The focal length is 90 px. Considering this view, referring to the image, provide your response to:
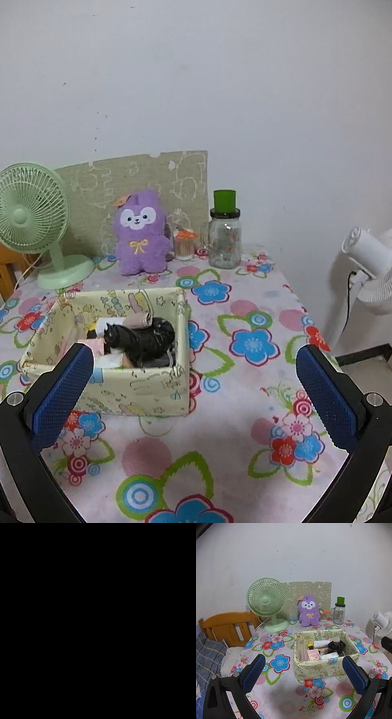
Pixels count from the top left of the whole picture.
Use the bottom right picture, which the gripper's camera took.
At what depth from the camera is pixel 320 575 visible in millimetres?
598

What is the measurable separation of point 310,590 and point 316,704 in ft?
2.170

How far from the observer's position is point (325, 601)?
0.675 metres

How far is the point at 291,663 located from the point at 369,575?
0.908 meters

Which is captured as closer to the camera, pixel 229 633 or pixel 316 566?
pixel 316 566

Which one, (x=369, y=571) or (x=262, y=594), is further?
(x=369, y=571)

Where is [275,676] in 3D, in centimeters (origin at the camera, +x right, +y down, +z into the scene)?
(-6.8, 19.2, 27.6)

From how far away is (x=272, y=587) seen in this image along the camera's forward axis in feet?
1.415

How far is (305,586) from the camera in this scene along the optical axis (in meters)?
0.638

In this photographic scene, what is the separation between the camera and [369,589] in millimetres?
596

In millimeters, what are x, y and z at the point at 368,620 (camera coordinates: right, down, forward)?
(750, -21, 713)

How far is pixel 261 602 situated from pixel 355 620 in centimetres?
79.0

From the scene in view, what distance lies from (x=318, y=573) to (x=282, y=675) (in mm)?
652

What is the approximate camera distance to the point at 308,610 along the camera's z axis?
586 millimetres

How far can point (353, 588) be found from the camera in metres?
0.615

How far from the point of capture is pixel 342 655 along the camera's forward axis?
0.282 meters

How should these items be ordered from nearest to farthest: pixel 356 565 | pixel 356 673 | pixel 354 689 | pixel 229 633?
pixel 356 673
pixel 354 689
pixel 356 565
pixel 229 633
